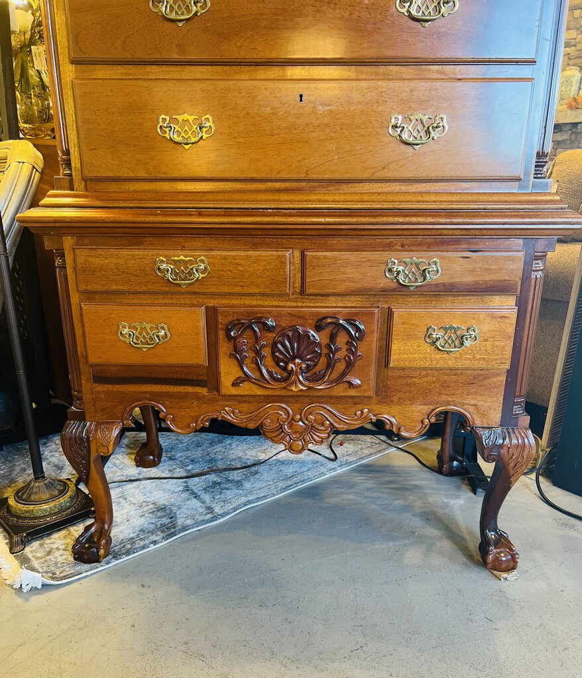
1. Tell me the distance between the camera and the cabriole leg at (x=498, y=487). (Unit: feet)
4.6 feet.
2. Now find how far the cabriole leg at (x=498, y=487) is from the spot at pixel (x=394, y=561). (Unit: feet)
0.9 feet.
3. The carved acanthus scrollwork at (x=292, y=423): less than 8 feet from camera?
Yep.
4. Determine whether the ball and claw foot at (x=498, y=553) is positioned at a distance of less than 10 feet from the camera.
Yep.
5. Depth-wise, how much farther is the spot at pixel (x=394, y=561) than the spot at pixel (x=490, y=135) (feet)?
0.6 feet.
6. Quick check: how far is the ball and claw foot at (x=498, y=553) from the carved acanthus scrollwork at (x=292, y=423) (feet)?
1.6 feet.
7. What depth would a depth sensor at the camera report for the wood drawer at (x=304, y=129) (feet)?
4.2 feet.
8. Checking: how far is the spot at pixel (x=302, y=159) from my camera right now (feet)?
4.2 feet.
